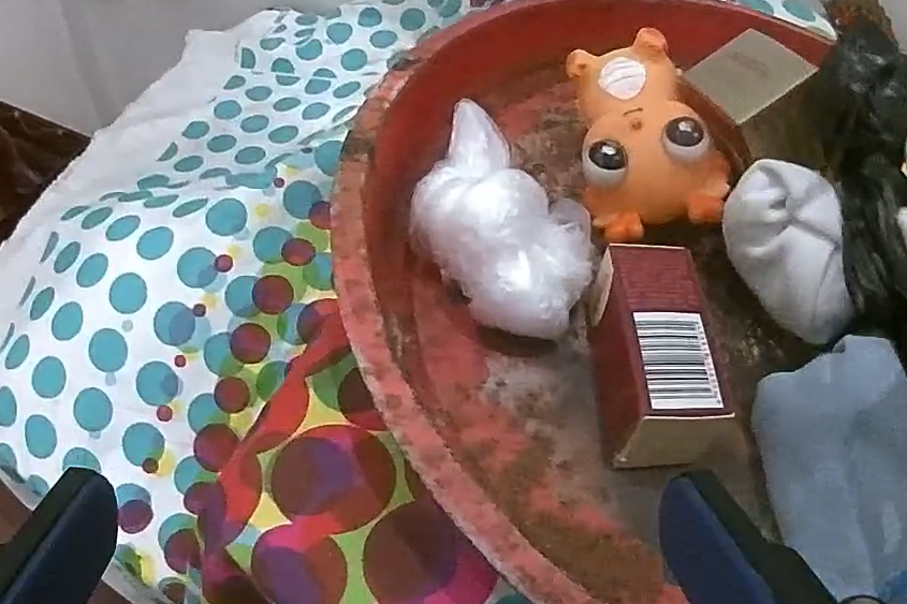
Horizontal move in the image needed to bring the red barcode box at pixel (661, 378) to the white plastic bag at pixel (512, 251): left.
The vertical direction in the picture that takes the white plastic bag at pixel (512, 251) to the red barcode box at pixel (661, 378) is down.
